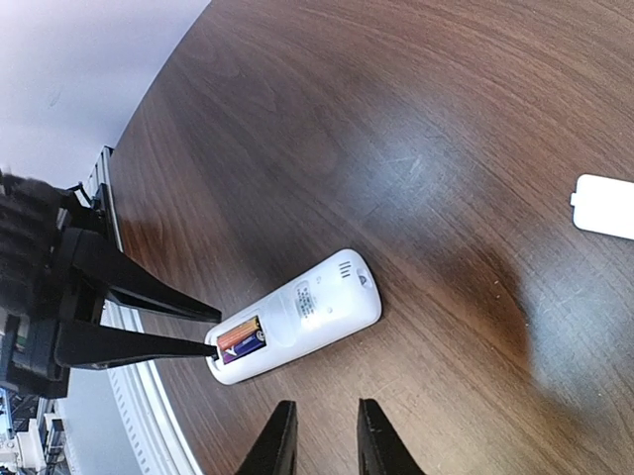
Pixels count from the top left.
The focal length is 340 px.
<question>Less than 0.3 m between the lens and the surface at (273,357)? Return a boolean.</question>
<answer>true</answer>
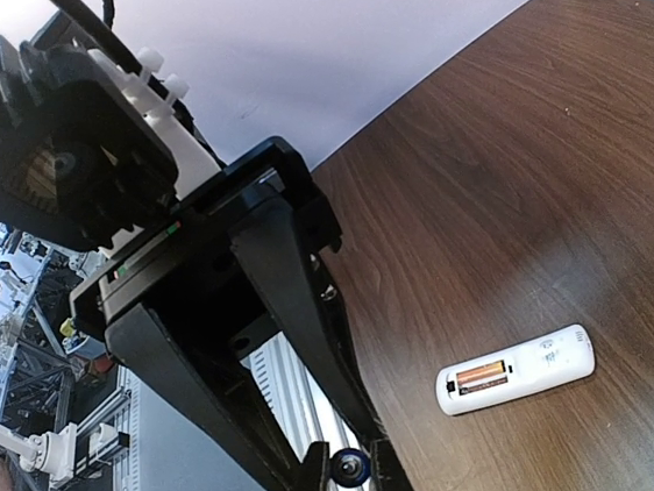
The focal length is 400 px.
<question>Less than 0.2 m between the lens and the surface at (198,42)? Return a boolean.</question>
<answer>false</answer>
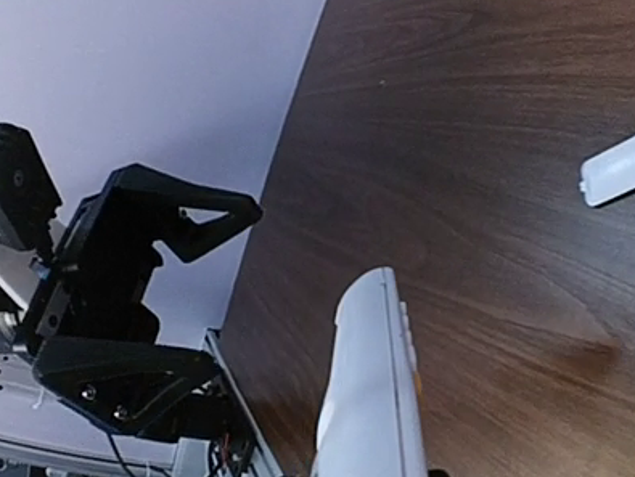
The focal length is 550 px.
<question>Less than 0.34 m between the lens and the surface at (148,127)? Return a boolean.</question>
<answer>false</answer>
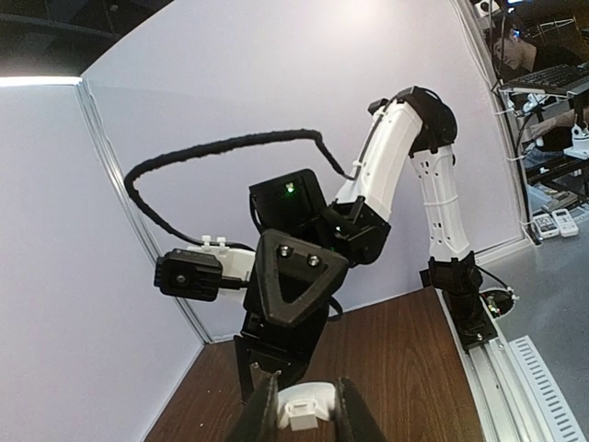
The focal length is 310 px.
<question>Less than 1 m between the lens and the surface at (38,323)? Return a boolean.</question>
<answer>true</answer>
